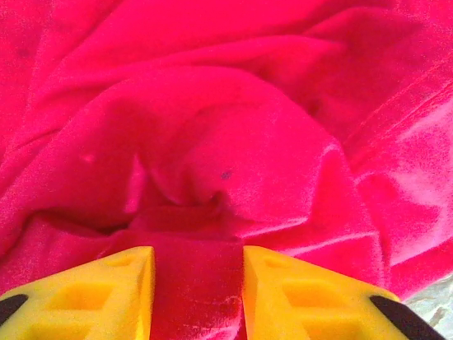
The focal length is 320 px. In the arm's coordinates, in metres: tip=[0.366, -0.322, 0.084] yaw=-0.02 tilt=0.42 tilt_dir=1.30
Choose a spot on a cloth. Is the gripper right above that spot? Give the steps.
Cloth: pixel (198, 101)
Spot straight below the gripper: (198, 264)
Offset right in the image ≈ 0.002 m
Offset up in the image ≈ 0.048 m
Image right, in the arm's axes = (cos(yaw), sin(yaw)) = (cos(-0.02), sin(-0.02)) = (1.000, -0.020)
Image up, in the arm's axes = (-sin(yaw), cos(yaw)) = (0.020, 1.000)
Move = offset right × image right + offset up × image up = 0.002 × (1.000, -0.020) + 0.048 × (0.020, 1.000) = (0.003, 0.048) m
Goal = tip + move = (0.366, -0.322) + (0.003, 0.048) = (0.369, -0.274) m
Distance to move = √(0.003² + 0.048²) = 0.048 m
Lined up (within 0.02 m)? 0.048 ≥ 0.02, so no
